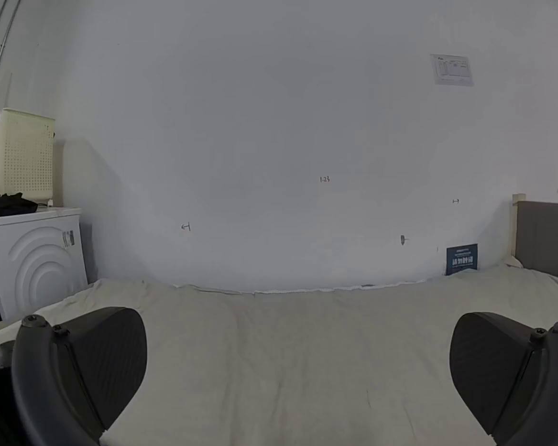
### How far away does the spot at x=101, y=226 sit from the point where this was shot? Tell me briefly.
The spot at x=101, y=226 sits 131.1 cm from the camera.

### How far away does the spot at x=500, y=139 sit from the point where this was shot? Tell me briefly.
The spot at x=500, y=139 sits 99.7 cm from the camera.

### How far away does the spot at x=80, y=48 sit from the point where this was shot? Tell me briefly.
The spot at x=80, y=48 sits 118.8 cm from the camera.

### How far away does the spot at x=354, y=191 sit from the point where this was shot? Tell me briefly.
The spot at x=354, y=191 sits 112.4 cm from the camera.

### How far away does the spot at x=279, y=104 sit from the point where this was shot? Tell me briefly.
The spot at x=279, y=104 sits 110.8 cm from the camera.

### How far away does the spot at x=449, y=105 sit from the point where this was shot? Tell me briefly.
The spot at x=449, y=105 sits 101.3 cm from the camera.

